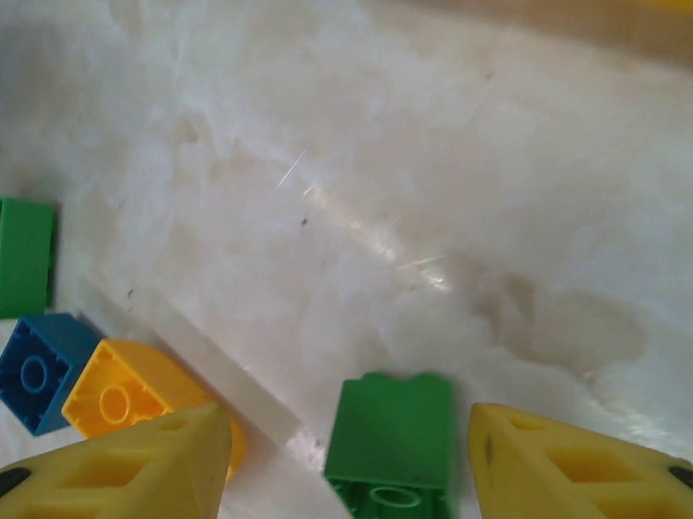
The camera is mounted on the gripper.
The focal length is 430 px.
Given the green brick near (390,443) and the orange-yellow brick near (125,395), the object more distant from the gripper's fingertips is the orange-yellow brick.
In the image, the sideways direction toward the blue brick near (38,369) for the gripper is left.
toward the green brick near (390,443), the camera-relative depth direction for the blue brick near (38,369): closer
